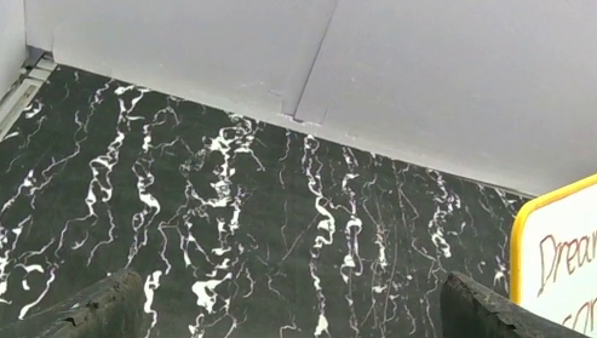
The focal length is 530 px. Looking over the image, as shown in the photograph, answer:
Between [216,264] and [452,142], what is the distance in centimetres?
48.3

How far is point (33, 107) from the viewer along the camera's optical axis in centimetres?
65.4

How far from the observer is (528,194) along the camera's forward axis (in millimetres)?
899

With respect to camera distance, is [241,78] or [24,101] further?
[241,78]

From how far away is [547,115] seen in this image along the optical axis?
834 mm

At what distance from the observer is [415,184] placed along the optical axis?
2.637 feet

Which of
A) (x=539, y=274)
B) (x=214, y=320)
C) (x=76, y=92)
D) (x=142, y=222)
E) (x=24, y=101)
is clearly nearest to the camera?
(x=539, y=274)

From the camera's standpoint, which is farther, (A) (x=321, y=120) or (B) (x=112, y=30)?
(A) (x=321, y=120)

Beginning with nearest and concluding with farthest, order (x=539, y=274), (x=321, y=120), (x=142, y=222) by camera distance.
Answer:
1. (x=539, y=274)
2. (x=142, y=222)
3. (x=321, y=120)

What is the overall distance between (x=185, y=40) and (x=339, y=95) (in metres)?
0.239

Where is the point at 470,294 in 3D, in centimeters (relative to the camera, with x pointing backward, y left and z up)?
(-12.1, -4.0, -3.0)

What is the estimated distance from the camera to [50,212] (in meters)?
0.533

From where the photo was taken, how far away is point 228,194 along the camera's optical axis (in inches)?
25.46

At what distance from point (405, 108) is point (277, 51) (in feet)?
0.707

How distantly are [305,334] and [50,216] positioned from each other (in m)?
0.287

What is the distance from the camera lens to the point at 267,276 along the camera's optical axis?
560mm

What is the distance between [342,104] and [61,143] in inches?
16.04

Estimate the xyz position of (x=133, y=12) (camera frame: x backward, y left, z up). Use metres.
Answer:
(-0.743, 0.227, 0.213)

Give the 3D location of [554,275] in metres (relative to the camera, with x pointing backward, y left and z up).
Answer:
(-0.392, -0.195, -0.082)

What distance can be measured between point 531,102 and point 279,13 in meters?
0.409

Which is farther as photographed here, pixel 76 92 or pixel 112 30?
pixel 112 30

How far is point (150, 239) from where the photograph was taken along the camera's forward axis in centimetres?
54.8

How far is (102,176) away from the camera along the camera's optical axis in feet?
1.965
